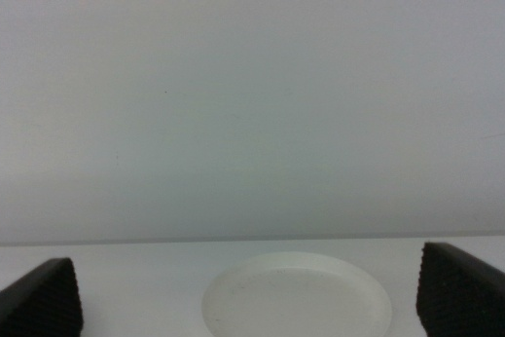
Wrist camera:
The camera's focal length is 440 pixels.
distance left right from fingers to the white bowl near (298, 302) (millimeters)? My estimate is 64 mm to the right.
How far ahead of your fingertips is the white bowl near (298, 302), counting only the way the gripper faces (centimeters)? Estimated 30.3 cm.
